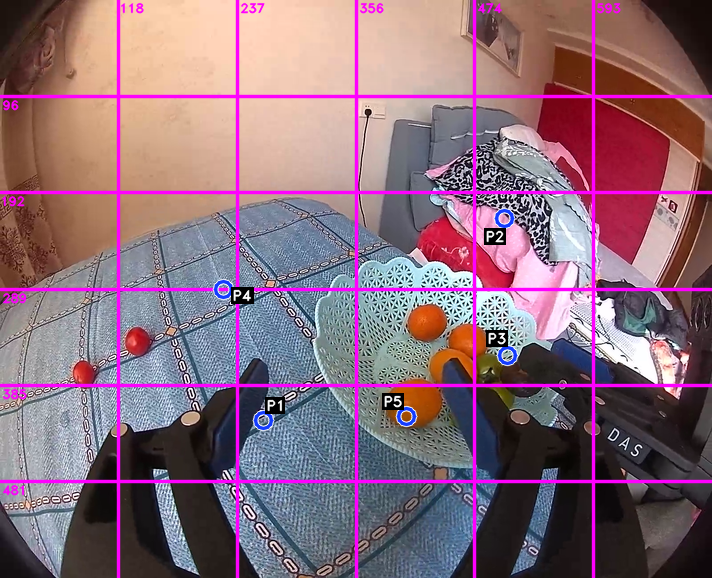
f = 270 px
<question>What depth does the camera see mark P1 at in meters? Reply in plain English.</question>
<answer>Depth: 0.190 m.</answer>
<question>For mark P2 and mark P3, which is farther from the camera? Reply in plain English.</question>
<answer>Mark P2 lies farther out.</answer>
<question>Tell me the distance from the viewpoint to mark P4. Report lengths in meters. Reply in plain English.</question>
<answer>Around 0.296 m.</answer>
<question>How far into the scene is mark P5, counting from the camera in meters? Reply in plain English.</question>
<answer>About 0.175 m from the camera.</answer>
